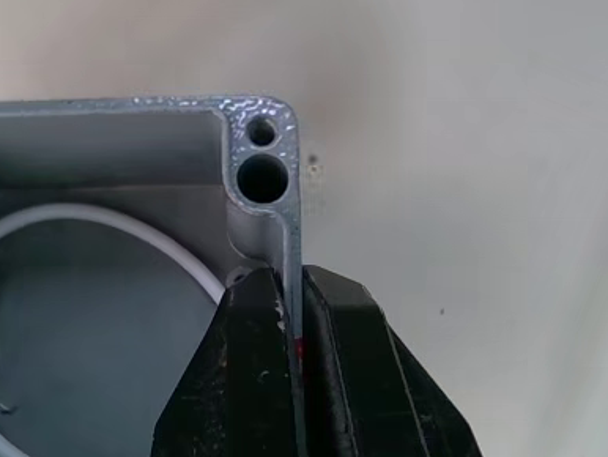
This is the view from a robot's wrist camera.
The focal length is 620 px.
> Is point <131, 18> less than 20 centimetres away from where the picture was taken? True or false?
True.
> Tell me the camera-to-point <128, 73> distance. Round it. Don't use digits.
Fourteen centimetres.
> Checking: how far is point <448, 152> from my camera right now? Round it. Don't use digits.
Fourteen centimetres.
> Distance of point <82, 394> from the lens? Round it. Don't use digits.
Eleven centimetres.
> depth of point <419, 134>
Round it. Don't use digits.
Fourteen centimetres.
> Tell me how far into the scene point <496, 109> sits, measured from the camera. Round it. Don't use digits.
Fourteen centimetres.
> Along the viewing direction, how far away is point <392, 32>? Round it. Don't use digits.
Fourteen centimetres.
